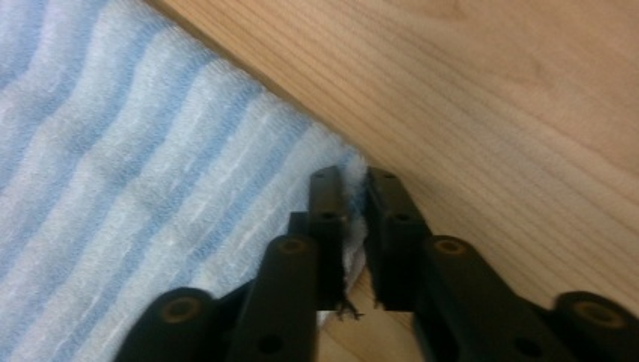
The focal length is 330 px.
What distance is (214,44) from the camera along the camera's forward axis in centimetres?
11.3

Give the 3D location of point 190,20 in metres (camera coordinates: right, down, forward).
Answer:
(-0.045, -0.056, 0.113)

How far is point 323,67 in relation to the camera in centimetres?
11.5

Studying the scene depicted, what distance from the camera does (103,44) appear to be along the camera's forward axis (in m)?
0.10

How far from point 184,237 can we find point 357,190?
0.179 feet

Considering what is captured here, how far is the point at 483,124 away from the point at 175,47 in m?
0.10

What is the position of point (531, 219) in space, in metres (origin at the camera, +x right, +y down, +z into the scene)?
(0.073, 0.013, 0.111)

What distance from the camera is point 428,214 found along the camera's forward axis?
0.11 meters

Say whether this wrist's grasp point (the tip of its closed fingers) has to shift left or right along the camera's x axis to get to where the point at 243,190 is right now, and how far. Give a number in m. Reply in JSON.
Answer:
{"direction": "left", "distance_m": 0.031}

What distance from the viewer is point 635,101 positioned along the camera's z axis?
0.11 metres

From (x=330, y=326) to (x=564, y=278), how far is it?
0.270 feet

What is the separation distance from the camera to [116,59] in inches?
3.95

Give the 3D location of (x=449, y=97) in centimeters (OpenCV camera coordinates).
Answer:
(4.5, -2.9, 11.2)

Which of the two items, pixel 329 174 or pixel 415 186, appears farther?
pixel 415 186

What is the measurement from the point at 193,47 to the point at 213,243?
0.06 m

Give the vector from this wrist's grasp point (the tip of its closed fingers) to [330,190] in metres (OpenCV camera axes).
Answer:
(-0.006, -0.004, -0.027)

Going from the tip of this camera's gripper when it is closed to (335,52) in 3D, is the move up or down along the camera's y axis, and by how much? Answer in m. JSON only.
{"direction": "up", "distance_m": 0.052}

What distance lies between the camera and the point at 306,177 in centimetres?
9.6

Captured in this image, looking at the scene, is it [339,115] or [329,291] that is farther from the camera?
[339,115]

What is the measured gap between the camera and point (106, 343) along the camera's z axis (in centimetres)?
10.9

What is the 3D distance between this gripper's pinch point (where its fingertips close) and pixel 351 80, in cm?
4.2

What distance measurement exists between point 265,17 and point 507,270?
4.84 inches

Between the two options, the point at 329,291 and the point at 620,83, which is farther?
the point at 620,83

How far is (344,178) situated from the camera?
0.313ft

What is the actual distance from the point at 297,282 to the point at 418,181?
0.222 feet
